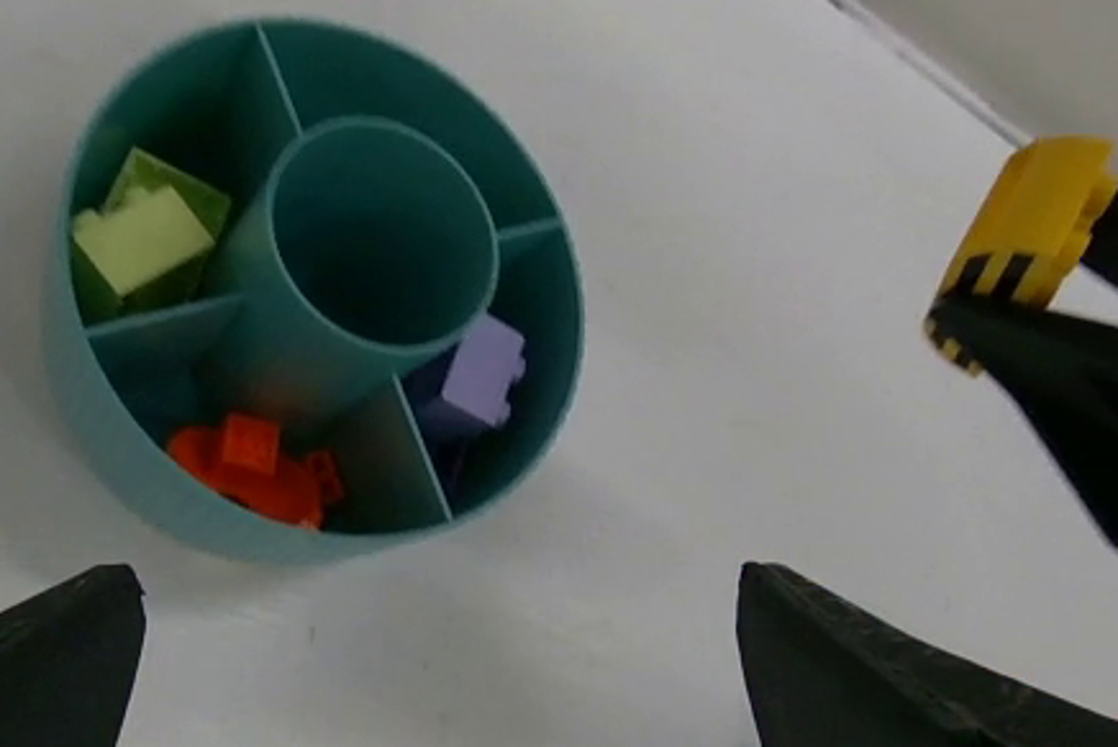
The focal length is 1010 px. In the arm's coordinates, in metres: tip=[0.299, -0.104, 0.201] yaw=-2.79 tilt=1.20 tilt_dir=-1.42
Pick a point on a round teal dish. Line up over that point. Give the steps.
Round teal dish: pixel (393, 216)
Going straight down, the gripper lands at: (163, 672)
Error right in the image ≈ 0.038 m
Error up in the image ≈ 0.124 m
Image right, in the arm's axes = (cos(yaw), sin(yaw)) = (cos(-2.79), sin(-2.79)) = (-0.939, -0.344)
Image up, in the arm's axes = (-sin(yaw), cos(yaw)) = (0.344, -0.939)
Move = error right × image right + error up × image up = 0.038 × (-0.939, -0.344) + 0.124 × (0.344, -0.939) = (0.007, -0.130) m
Target = tip + move = (0.299, -0.104) + (0.007, -0.130) = (0.306, -0.234) m
Length of the move = √(0.007² + (-0.130)²) = 0.130 m
Lined up already (within 0.02 m)? 0.130 ≥ 0.02, so no
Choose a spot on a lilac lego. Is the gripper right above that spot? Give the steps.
Lilac lego: pixel (460, 391)
Going straight down, the gripper lands at: (163, 672)
Error right in the image ≈ 0.063 m
Error up in the image ≈ 0.077 m
Image right, in the arm's axes = (cos(yaw), sin(yaw)) = (cos(-2.79), sin(-2.79)) = (-0.939, -0.344)
Image up, in the arm's axes = (-sin(yaw), cos(yaw)) = (0.344, -0.939)
Move = error right × image right + error up × image up = 0.063 × (-0.939, -0.344) + 0.077 × (0.344, -0.939) = (-0.033, -0.094) m
Target = tip + move = (0.299, -0.104) + (-0.033, -0.094) = (0.266, -0.198) m
Length of the move = √((-0.033)² + (-0.094)²) = 0.100 m
Lined up (within 0.02 m)? 0.100 ≥ 0.02, so no
